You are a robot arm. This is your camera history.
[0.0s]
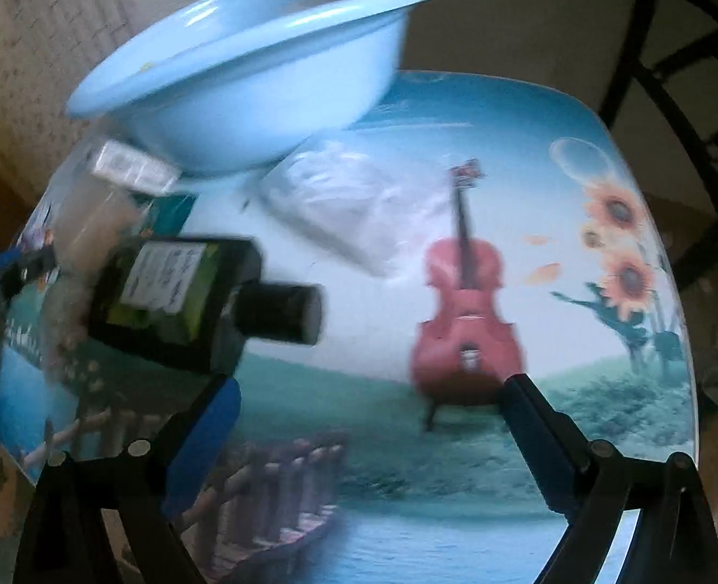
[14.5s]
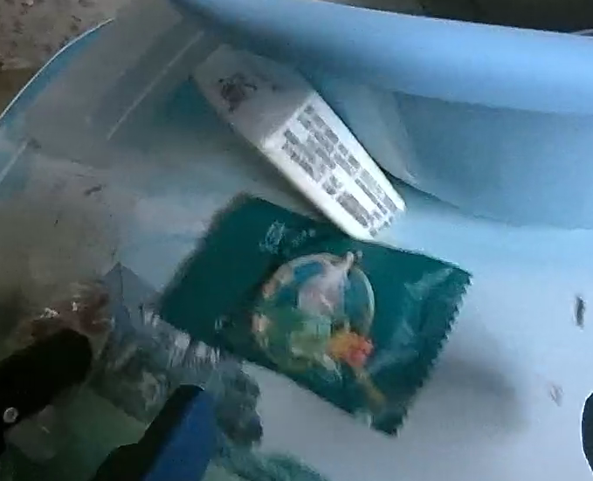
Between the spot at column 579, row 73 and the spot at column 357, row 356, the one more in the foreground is the spot at column 579, row 73.
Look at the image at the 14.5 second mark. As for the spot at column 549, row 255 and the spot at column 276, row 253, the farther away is the spot at column 276, row 253.
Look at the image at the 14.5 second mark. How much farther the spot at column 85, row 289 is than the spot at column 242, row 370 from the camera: 3.9 cm.
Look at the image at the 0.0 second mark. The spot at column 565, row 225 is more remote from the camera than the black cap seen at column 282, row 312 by 2.4 cm.
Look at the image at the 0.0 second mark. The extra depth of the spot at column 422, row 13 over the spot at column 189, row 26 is 26.0 cm.
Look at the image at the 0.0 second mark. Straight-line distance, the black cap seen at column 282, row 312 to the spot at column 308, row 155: 8.2 cm.
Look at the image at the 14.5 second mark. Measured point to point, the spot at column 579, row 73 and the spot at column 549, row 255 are 9.8 cm apart.
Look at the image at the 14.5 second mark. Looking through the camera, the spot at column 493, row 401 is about 12.8 cm away.
